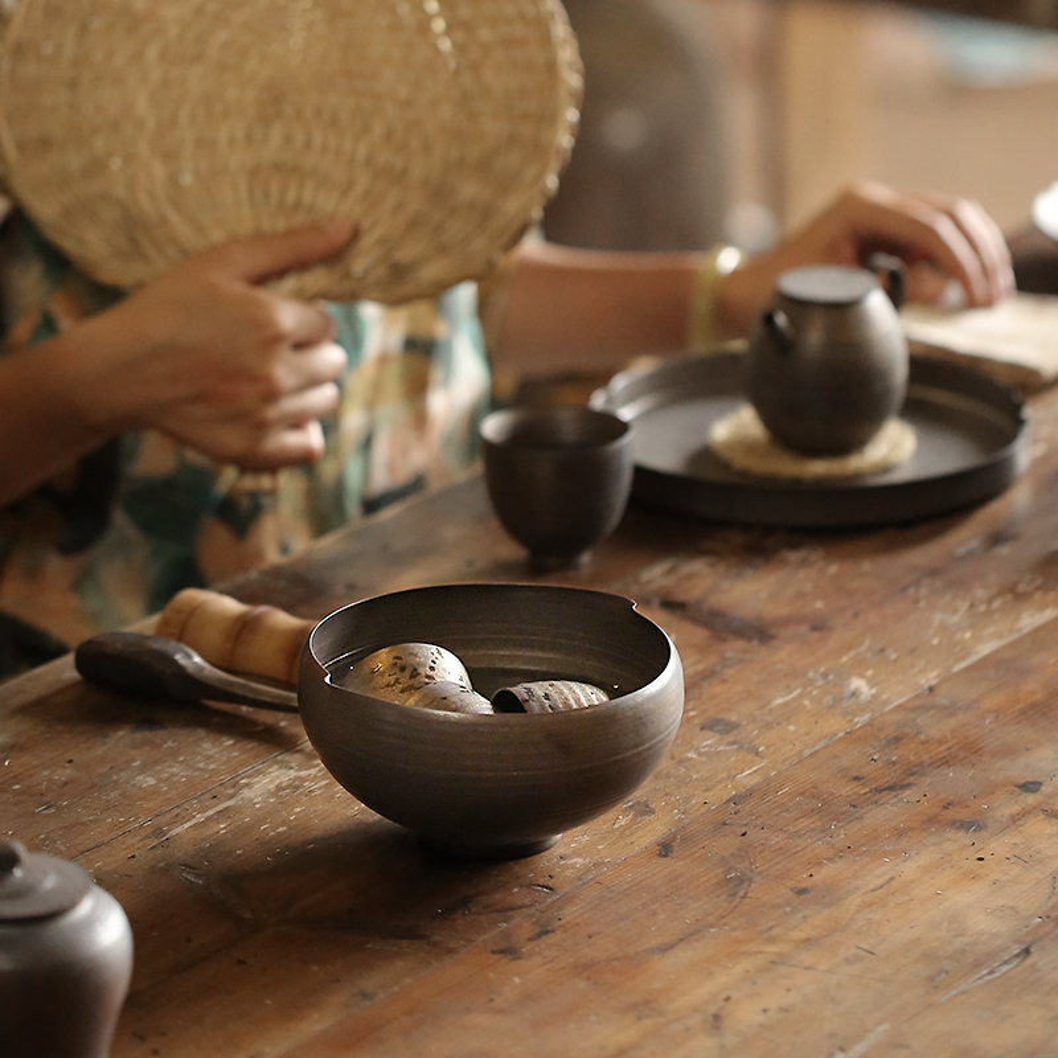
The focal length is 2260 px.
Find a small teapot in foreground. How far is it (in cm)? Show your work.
Pixel: (828, 359)
Endpoints: (808, 454), (848, 267)
Apparent size = sqrt((848 - 808)^2 + (454 - 267)^2) = 191 px
Real size: about 9.4 cm
Distance = focal length * real size / apparent size = 2260 * 9.4 / 191 = 111.2 cm
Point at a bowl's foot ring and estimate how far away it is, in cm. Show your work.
Pixel: (486, 849)
Endpoints: (423, 848), (557, 840)
Apparent size = sqrt((557 - 423)^2 + (848 - 840)^2) = 134 px
Real size: about 4.9 cm
Distance = focal length * real size / apparent size = 2260 * 4.9 / 134 = 82.6 cm
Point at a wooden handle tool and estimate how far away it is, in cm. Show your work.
Pixel: (237, 634)
Endpoints: (162, 611), (300, 653)
Apparent size = sqrt((300 - 162)^2 + (653 - 611)^2) = 144 px
Real size: about 6.2 cm
Distance = focal length * real size / apparent size = 2260 * 6.2 / 144 = 97.3 cm
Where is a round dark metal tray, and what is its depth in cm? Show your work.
Pixel: (905, 492)
Endpoints: (591, 401), (1028, 456)
Apparent size = sqrt((1028 - 591)^2 + (456 - 401)^2) = 440 px
Real size: about 22.8 cm
Distance = focal length * real size / apparent size = 2260 * 22.8 / 440 = 117.1 cm
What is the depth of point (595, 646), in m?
0.854
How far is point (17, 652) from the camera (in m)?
1.274
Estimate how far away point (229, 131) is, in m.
1.200
